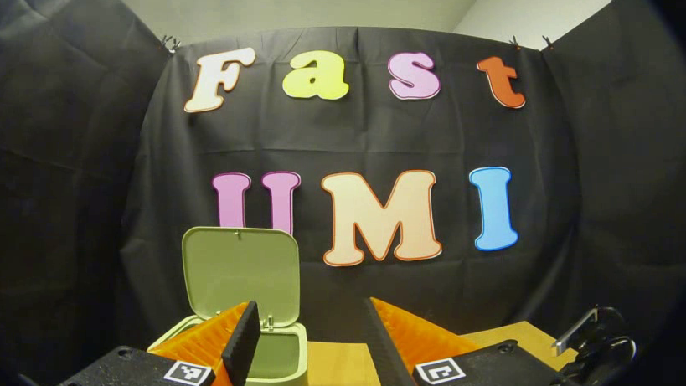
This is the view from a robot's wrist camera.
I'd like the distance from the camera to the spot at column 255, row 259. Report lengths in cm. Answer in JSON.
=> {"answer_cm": 38}
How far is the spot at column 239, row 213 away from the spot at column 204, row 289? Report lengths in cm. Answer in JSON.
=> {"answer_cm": 42}
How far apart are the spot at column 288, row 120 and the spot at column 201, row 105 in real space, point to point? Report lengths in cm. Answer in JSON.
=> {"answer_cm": 35}
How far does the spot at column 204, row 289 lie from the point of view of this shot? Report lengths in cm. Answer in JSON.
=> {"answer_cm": 37}
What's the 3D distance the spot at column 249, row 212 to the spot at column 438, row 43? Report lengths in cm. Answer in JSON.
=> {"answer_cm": 98}
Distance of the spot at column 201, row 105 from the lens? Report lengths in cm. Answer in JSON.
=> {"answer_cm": 81}
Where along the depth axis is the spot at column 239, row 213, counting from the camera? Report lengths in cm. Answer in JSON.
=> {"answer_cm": 77}
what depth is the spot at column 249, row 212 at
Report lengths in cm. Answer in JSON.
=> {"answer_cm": 77}
